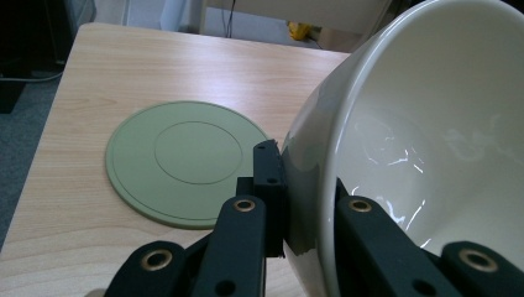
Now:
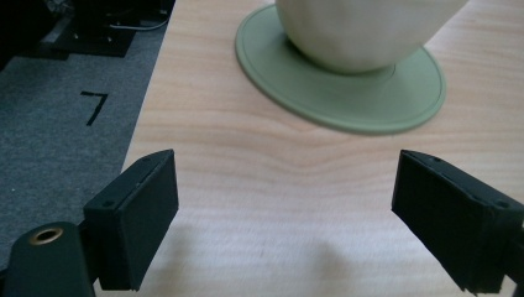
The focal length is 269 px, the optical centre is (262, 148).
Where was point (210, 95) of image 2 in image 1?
[78, 214]
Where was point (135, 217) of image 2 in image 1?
on the gripper
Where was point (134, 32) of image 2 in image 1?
[23, 84]
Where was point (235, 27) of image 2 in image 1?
[108, 137]
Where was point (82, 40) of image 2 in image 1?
out of view
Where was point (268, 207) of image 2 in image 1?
out of view
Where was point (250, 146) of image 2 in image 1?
[112, 259]
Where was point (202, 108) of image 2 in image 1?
[69, 229]
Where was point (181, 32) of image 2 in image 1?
[52, 150]
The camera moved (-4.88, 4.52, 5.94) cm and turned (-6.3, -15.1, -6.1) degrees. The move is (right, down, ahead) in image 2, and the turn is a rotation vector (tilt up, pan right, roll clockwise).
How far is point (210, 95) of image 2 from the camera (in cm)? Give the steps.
In image 1: (78, 214)
Lens distortion: small
Corrected for the turn = (78, 214) rotated by (6.3, 15.1, 6.1) degrees = (166, 163)
Parallax in y = 163 - 95 = 68 px
Pixels from centre = 163 - 148 = 15 px
Depth = (focal length × move down - pixels from centre × move ahead) / parallax = (269 × 4.52 - 15 × 5.94) / 68 = (1215.88 - 89.1) / 68 = 1126.78 / 68 = 16.6 cm
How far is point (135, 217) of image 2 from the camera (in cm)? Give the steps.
In image 1: it moves with the camera, so can't triangulate
Estimated depth ≈ 6.7 cm
